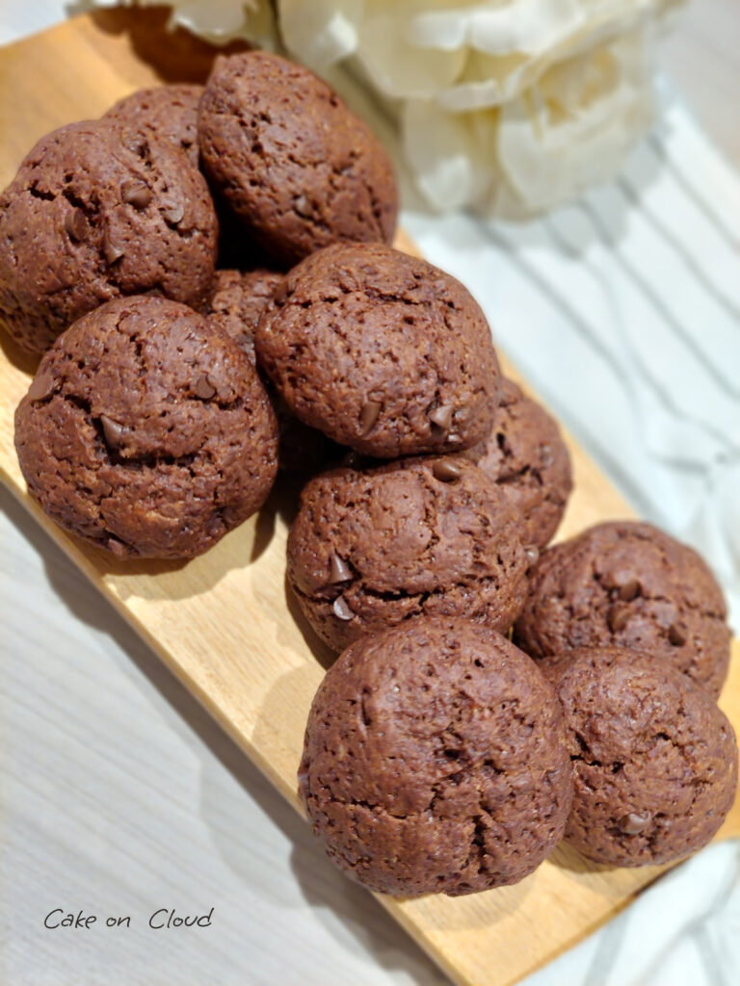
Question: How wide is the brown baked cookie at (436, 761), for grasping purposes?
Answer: The real-world width of the brown baked cookie at (436, 761) is close to 5.4 cm.

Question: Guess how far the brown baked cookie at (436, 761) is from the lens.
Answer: The distance between the lens and the brown baked cookie at (436, 761) is 27.7 cm.

